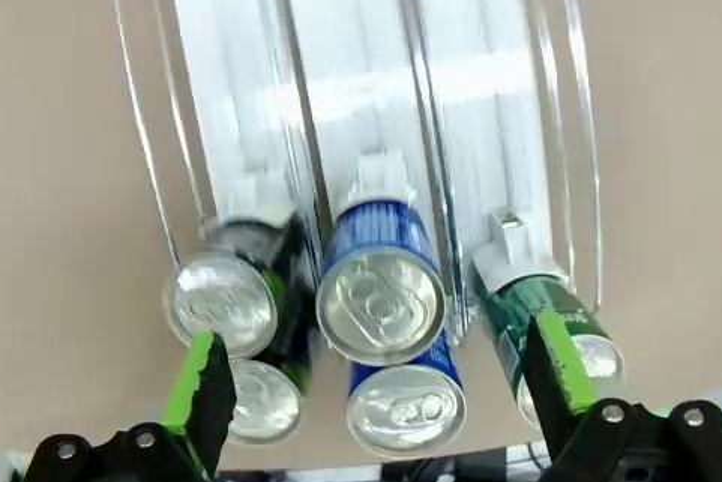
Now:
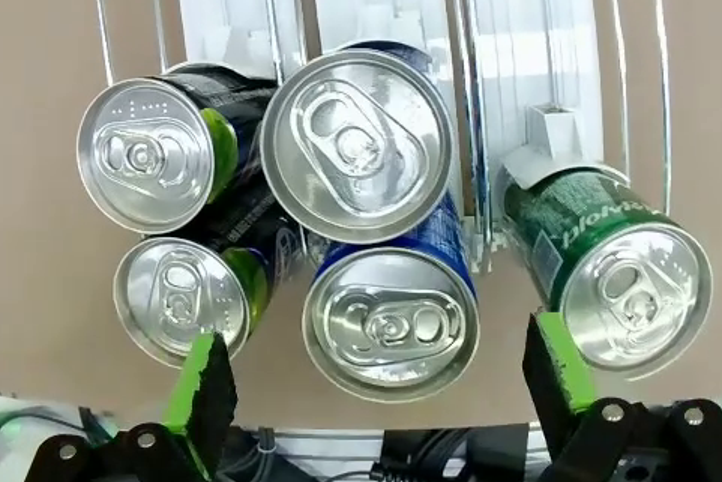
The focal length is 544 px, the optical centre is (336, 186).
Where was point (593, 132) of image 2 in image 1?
[542, 227]
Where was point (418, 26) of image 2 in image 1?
[402, 162]
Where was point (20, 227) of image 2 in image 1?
[64, 322]
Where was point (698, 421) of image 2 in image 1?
on the gripper
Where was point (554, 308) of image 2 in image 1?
[513, 389]
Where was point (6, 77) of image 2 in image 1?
[41, 196]
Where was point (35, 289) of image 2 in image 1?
[80, 372]
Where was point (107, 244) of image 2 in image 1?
[147, 334]
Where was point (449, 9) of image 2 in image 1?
[425, 140]
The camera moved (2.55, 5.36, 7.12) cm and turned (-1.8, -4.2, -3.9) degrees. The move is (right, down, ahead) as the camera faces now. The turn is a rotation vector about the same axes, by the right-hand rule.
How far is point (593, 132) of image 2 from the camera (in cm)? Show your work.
Same point in image 1: (542, 227)
Lens distortion: too large to triangulate
Depth ≈ 25.8 cm
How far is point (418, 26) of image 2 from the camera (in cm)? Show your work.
Same point in image 1: (402, 162)
Lens distortion: small
Without the rotation = (402, 162) rotated by (1.8, 4.2, 3.9) degrees = (445, 150)
Disparity in y = 150 − 26 = 124 px
Pixels from centre = 150 − 186 = -36 px
Depth = (focal length × move down − pixels from centre × move ahead) / disparity = (544 × 5.36 − (-36) × 7.12) / 124 = (2915.84 − (-256.32)) / 124 = 3172.16 / 124 = 25.6 cm
